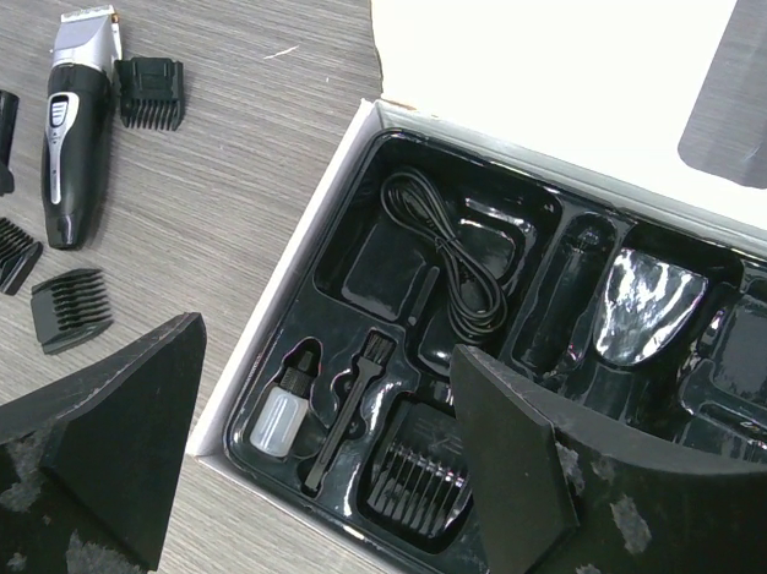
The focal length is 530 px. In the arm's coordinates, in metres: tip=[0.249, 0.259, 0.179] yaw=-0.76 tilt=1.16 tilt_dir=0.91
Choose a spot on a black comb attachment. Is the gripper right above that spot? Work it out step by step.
Black comb attachment: pixel (68, 300)
Where the gripper would land: (373, 391)
Offset right in the image: about -0.208 m
Offset up in the image: about 0.067 m
Image right, in the arm's axes = (cos(yaw), sin(yaw)) = (cos(-0.76), sin(-0.76)) = (0.725, -0.689)
Image up, in the arm's axes = (-sin(yaw), cos(yaw)) = (0.689, 0.725)
Move = offset right * image right + offset up * image up = -0.208 * (0.725, -0.689) + 0.067 * (0.689, 0.725) = (-0.105, 0.192) m
Target = tip + move = (0.249, 0.259) + (-0.105, 0.192) = (0.144, 0.451) m
Distance to move = sqrt((-0.105)^2 + 0.192^2) = 0.219 m
Lined up (within 0.02 m)? 0.219 >= 0.02, so no
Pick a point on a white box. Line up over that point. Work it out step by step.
White box: pixel (580, 140)
Where the gripper would land: (373, 391)
Offset right in the image: about 0.105 m
Offset up in the image: about 0.119 m
Image right, in the arm's axes = (cos(yaw), sin(yaw)) = (cos(-0.76), sin(-0.76)) = (0.725, -0.689)
Image up, in the arm's axes = (-sin(yaw), cos(yaw)) = (0.689, 0.725)
Move = offset right * image right + offset up * image up = 0.105 * (0.725, -0.689) + 0.119 * (0.689, 0.725) = (0.158, 0.014) m
Target = tip + move = (0.249, 0.259) + (0.158, 0.014) = (0.407, 0.273) m
Distance to move = sqrt(0.158^2 + 0.014^2) = 0.159 m
Lined up before moving (within 0.02 m)? 0.159 >= 0.02, so no
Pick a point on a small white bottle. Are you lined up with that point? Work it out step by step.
Small white bottle: pixel (281, 419)
Where the gripper would land: (373, 391)
Offset right in the image: about -0.046 m
Offset up in the image: about -0.012 m
Image right, in the arm's axes = (cos(yaw), sin(yaw)) = (cos(-0.76), sin(-0.76)) = (0.725, -0.689)
Image up, in the arm's axes = (-sin(yaw), cos(yaw)) = (0.689, 0.725)
Move = offset right * image right + offset up * image up = -0.046 * (0.725, -0.689) + (-0.012) * (0.689, 0.725) = (-0.042, 0.023) m
Target = tip + move = (0.249, 0.259) + (-0.042, 0.023) = (0.207, 0.282) m
Distance to move = sqrt((-0.042)^2 + 0.023^2) = 0.048 m
Lined up (within 0.02 m)? 0.048 >= 0.02, so no
